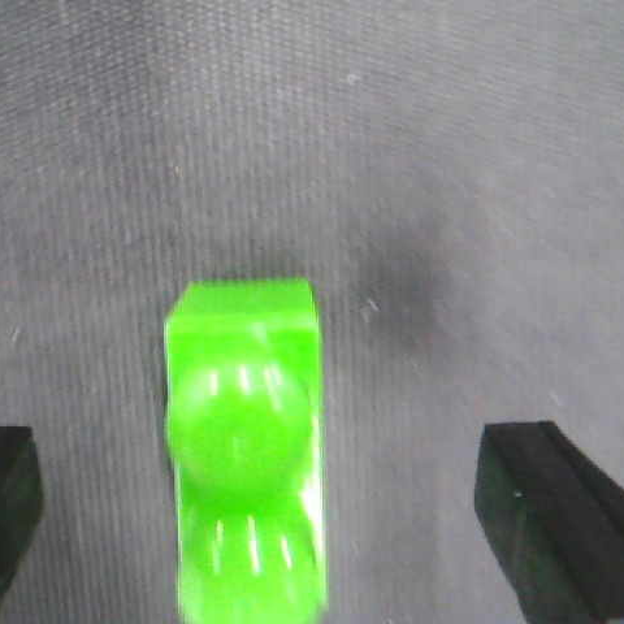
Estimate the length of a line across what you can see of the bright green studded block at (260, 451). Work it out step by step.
Actual size ≈ 2.9 cm
Edges: (169, 454), (322, 450)
Size in the image = √((322 - 169)² + (454 - 450)²) = 153 px
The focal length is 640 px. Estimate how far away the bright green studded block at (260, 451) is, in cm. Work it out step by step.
Distance from the camera = focal length × actual size / size in the image = 640 × 2.9 / 153 = 12.1 cm
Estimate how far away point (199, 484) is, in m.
0.118
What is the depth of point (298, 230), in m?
0.147
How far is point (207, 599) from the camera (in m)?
0.118
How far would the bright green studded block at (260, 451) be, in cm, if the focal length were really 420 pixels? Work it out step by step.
Distance from the camera = focal length × actual size / size in the image = 420 × 2.9 / 153 = 8.0 cm
